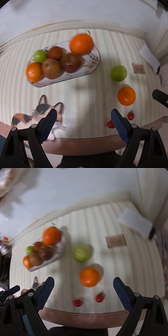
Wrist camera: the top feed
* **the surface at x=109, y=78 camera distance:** 27 centimeters.
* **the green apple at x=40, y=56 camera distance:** 22 centimeters.
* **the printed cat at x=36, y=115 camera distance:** 23 centimeters.
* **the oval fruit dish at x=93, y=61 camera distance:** 27 centimeters.
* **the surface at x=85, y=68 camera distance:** 26 centimeters.
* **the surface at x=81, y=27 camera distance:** 32 centimeters.
